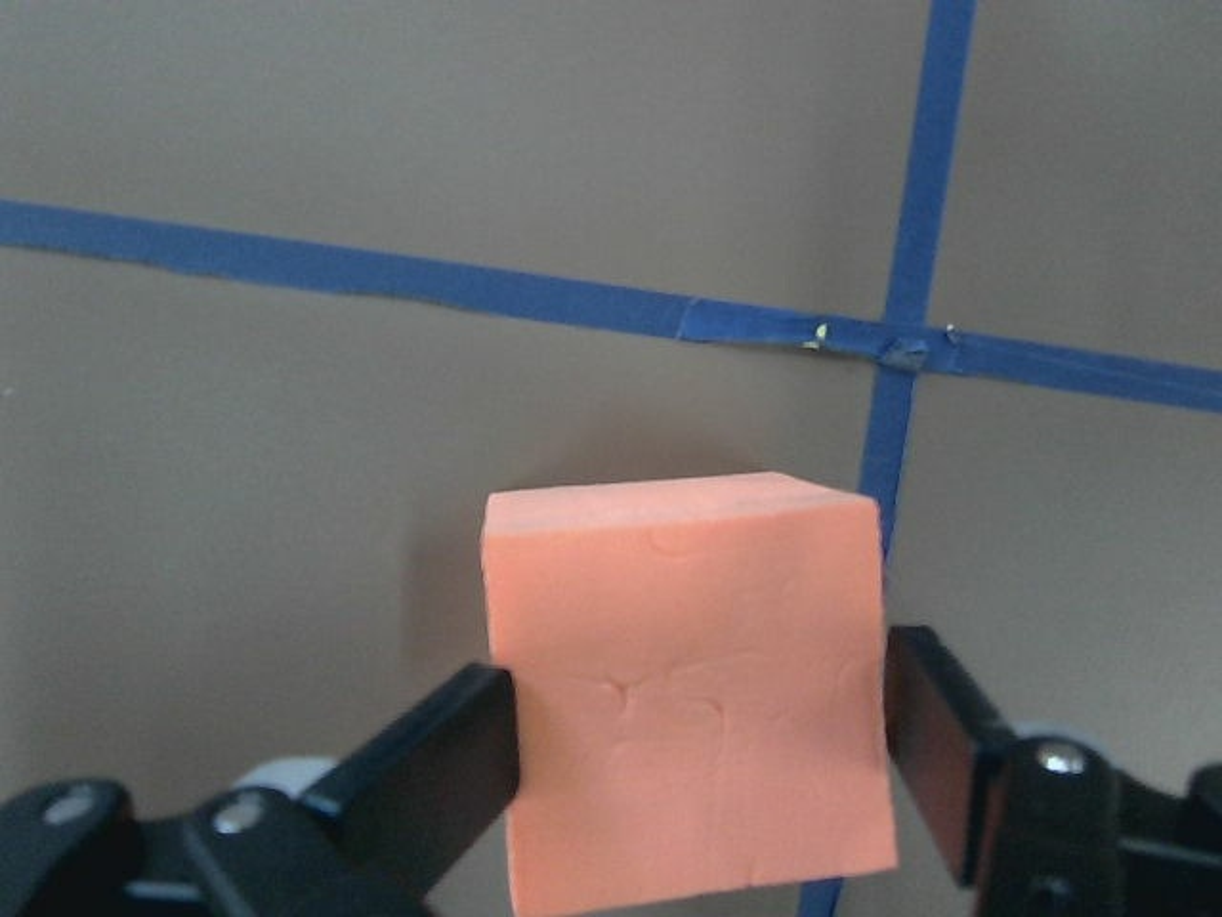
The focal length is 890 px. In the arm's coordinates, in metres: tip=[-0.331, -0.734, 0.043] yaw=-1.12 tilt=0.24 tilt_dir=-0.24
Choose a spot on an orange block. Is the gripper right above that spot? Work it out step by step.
Orange block: pixel (688, 688)
Spot straight below the gripper: (690, 672)
Error right in the image ≈ -0.003 m
Error up in the image ≈ 0.003 m
Image right, in the arm's axes = (cos(yaw), sin(yaw)) = (cos(-1.12), sin(-1.12)) = (0.436, -0.900)
Image up, in the arm's axes = (-sin(yaw), cos(yaw)) = (0.900, 0.436)
Move = error right × image right + error up × image up = -0.003 × (0.436, -0.900) + 0.003 × (0.900, 0.436) = (0.001, 0.004) m
New position = tip + move = (-0.331, -0.734) + (0.001, 0.004) = (-0.330, -0.730) m
Length of the move = √(0.001² + 0.004²) = 0.004 m
Lined up (within 0.02 m)? 0.004 < 0.02, so yes
